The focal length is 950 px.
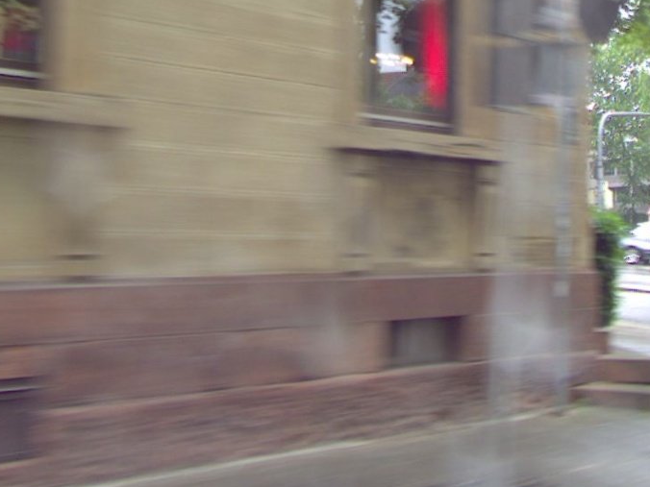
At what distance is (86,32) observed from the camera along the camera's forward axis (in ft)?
15.7

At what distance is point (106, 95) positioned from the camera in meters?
4.76

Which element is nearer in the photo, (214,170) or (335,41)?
(214,170)

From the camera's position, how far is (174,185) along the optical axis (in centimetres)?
512

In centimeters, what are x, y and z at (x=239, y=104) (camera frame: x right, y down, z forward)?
(-48, -76, 537)

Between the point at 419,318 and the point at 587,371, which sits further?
the point at 587,371

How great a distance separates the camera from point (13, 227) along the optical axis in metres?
4.54

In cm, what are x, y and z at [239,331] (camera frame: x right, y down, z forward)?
(-47, 47, 532)

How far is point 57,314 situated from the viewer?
15.0ft

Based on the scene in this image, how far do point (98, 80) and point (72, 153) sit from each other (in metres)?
0.39

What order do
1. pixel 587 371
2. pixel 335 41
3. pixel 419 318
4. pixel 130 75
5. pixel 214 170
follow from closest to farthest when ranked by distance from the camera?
1. pixel 130 75
2. pixel 214 170
3. pixel 419 318
4. pixel 587 371
5. pixel 335 41

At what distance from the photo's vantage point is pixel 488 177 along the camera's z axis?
6.68 meters

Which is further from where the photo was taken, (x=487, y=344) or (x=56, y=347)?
(x=487, y=344)

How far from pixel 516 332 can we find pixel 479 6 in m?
2.24

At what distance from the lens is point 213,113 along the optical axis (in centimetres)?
529

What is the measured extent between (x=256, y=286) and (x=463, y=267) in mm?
1783

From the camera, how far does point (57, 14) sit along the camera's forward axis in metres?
4.75

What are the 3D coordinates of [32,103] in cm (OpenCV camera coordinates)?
(-137, -63, 445)

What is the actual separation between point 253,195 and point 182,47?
90 centimetres

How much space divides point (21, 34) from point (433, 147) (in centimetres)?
275

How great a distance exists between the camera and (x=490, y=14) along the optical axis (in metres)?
6.69

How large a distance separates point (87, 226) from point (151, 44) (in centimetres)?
99

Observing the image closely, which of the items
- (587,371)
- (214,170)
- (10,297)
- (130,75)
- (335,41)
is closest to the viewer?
(10,297)
